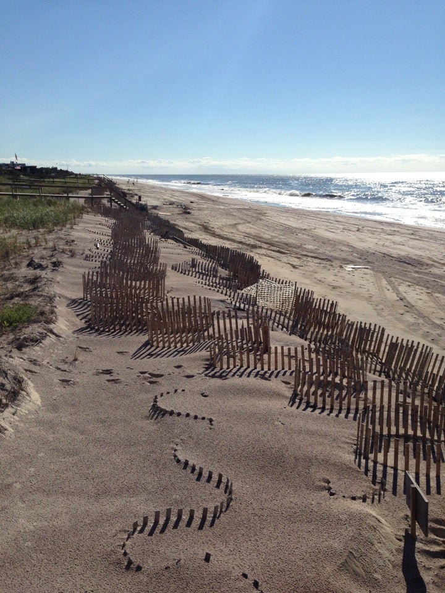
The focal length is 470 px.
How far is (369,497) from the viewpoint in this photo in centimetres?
418

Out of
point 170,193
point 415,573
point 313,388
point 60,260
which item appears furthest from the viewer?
point 170,193

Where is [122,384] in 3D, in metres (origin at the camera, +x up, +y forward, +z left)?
(-1.17, 6.20, 1.32)

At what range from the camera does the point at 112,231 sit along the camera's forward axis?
16.5m

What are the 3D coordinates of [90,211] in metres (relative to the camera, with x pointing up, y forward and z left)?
(4.21, 23.16, 6.53)

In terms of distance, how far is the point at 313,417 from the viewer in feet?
18.1

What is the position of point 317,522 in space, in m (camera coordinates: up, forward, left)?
(-1.84, 3.81, -0.77)

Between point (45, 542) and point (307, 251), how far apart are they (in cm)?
1962

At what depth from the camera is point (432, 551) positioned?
3701 millimetres

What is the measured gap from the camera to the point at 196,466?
4.47 meters

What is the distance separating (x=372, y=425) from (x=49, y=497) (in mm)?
3245

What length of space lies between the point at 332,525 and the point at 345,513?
0.61 ft

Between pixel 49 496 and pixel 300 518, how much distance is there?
2.11 metres

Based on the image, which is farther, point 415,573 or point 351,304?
point 351,304

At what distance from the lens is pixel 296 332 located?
360 inches

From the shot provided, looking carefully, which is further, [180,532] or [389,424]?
[389,424]

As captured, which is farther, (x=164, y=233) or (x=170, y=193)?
(x=170, y=193)

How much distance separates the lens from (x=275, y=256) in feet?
65.7

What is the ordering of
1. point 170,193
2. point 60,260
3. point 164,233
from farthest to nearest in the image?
point 170,193 → point 164,233 → point 60,260

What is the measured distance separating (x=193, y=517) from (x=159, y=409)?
189cm

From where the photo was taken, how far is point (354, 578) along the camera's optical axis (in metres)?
3.35

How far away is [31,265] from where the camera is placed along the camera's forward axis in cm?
1158

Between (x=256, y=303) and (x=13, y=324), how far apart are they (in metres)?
5.29
